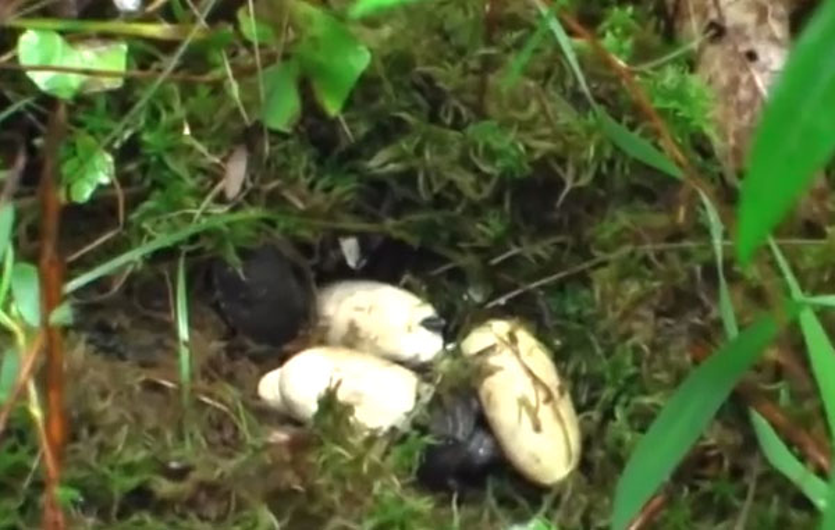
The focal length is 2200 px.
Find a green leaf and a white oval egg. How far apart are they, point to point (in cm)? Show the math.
Green leaf: at (720, 269), depth: about 34.1 cm
White oval egg: at (525, 401), depth: about 34.8 cm
Offset in the image plane: about 3.6 cm
Depth offset = 34.8 - 34.1 = 0.7 cm
Distance = sqrt(offset in the image plane^2 + depth offset^2) = sqrt(3.6^2 + 0.7^2) = 3.7 cm
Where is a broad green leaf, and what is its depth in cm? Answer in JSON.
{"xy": [71, 59], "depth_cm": 36.4}
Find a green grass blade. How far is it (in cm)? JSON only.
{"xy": [157, 246], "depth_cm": 35.9}
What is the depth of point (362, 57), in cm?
36.0
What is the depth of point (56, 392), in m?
0.345
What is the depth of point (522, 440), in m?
0.346
